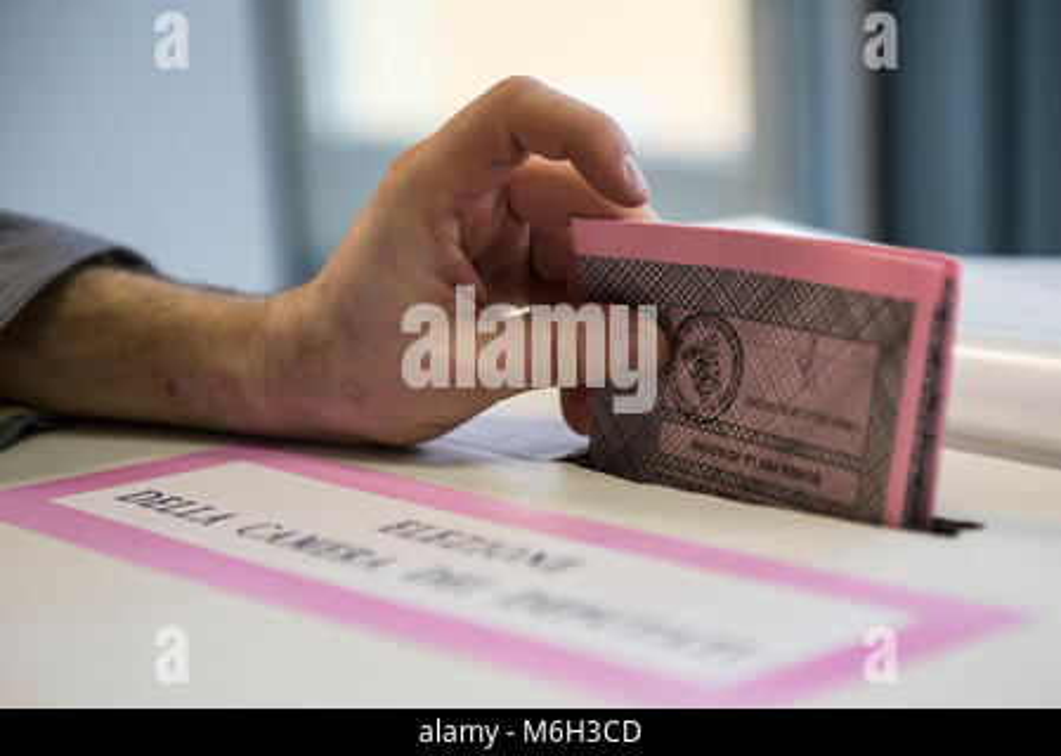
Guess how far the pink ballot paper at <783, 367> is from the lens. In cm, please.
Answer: 58.9 cm
